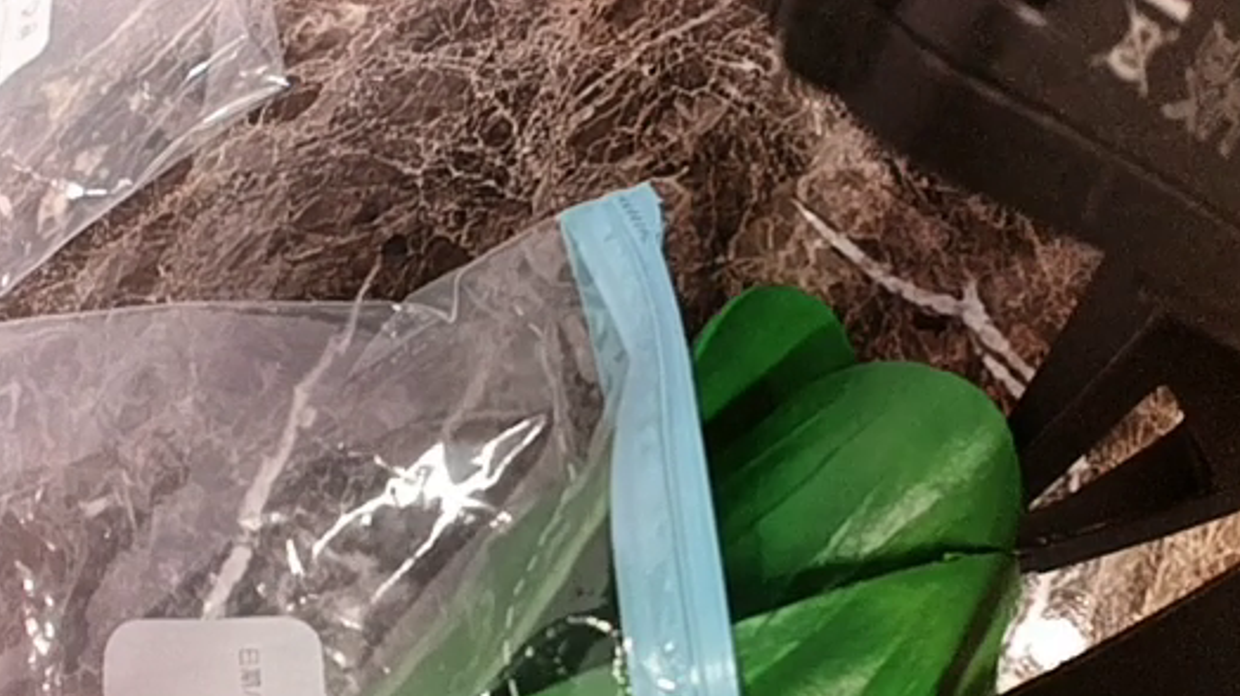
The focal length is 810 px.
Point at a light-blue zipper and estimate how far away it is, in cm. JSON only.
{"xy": [668, 564], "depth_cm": 9.4}
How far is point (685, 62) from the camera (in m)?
0.184
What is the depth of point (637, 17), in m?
0.185
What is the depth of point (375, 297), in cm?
17.1
